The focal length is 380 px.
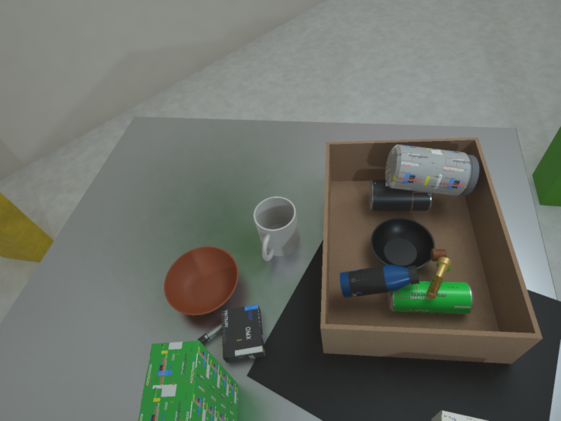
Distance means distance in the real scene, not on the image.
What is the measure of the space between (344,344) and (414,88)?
2145 mm

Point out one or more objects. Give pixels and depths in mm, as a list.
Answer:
- bottle [376,280]: 625 mm
- can [396,198]: 764 mm
- bowl [402,243]: 756 mm

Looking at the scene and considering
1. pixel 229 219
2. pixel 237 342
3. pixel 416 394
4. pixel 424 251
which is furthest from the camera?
pixel 229 219

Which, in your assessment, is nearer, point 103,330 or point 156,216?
point 103,330

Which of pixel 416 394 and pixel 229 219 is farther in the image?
pixel 229 219

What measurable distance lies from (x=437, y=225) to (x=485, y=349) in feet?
0.902

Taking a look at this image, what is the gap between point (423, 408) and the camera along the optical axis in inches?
23.01

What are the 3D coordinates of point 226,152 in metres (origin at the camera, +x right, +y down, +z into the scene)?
(-0.142, -0.153, 0.997)

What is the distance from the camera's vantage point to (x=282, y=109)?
2.415 meters

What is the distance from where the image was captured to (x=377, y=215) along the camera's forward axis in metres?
0.809

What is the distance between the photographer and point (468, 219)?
77.4 cm

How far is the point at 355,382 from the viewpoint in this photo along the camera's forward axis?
61.9 centimetres

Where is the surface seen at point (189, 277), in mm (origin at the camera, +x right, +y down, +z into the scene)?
(-185, 137, 771)

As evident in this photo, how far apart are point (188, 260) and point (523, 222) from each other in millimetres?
681

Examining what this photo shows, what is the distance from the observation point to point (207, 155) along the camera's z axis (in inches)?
39.38

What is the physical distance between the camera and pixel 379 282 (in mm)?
624

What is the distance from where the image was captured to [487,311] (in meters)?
0.657

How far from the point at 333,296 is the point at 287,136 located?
471mm
